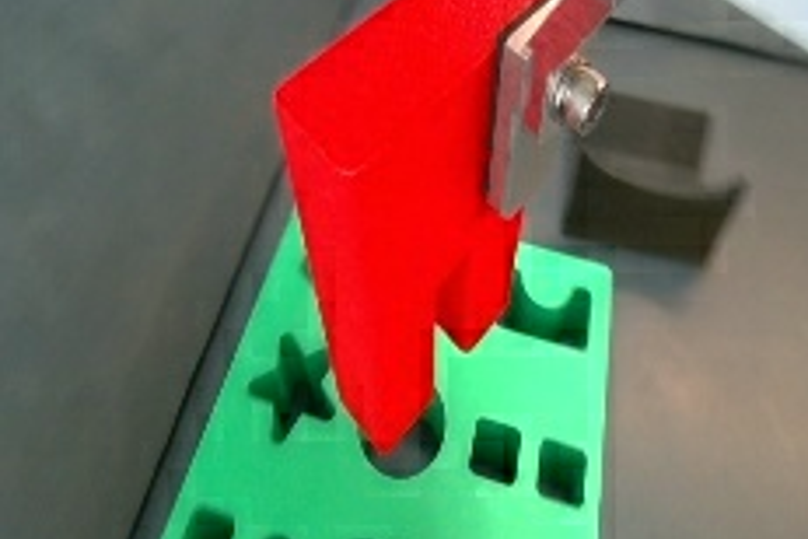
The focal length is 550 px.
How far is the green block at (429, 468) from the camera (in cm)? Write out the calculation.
True span ≈ 23.0 cm
Opposite edges: (200, 448), (601, 484)
Apparent span = sqrt((601 - 200)^2 + (484 - 448)^2) = 403 px
Depth = focal length * true span / apparent span = 550 * 23.0 / 403 = 31.4 cm
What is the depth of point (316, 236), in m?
0.130
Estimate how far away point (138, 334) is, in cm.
34.9
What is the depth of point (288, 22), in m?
0.508
